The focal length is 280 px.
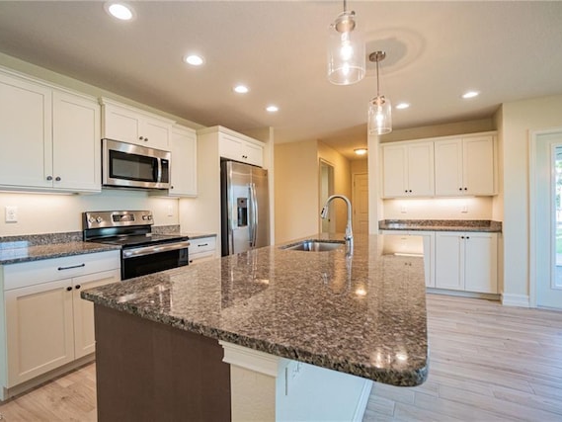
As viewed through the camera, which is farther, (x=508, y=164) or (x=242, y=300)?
(x=508, y=164)

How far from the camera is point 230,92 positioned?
2856mm

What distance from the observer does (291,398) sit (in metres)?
0.75

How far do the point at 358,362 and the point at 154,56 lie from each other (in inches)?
96.3

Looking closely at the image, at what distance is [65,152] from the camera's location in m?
2.19

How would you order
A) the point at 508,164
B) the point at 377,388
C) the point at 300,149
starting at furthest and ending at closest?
the point at 300,149, the point at 508,164, the point at 377,388

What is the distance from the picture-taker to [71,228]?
2.47m

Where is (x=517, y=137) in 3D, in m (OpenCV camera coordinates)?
(2.71, -0.84, 3.34)

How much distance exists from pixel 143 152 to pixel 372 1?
2.25 meters

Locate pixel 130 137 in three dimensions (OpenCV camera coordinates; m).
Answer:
(-1.42, -0.69, 2.65)

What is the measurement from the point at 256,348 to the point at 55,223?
257 cm

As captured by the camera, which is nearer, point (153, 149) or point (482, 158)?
point (153, 149)

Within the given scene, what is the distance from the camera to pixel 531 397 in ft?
5.81

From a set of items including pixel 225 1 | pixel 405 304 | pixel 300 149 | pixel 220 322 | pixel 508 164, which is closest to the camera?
pixel 220 322

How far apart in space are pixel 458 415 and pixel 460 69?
258 centimetres

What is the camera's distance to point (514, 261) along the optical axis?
11.1ft

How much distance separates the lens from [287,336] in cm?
61

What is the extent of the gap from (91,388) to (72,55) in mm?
2367

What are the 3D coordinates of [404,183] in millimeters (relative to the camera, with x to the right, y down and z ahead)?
(1805, -406, 4212)

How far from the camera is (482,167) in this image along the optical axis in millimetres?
3753

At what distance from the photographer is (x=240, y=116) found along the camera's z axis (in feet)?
11.8

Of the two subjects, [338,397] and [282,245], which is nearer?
[338,397]

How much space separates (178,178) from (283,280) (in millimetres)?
2447
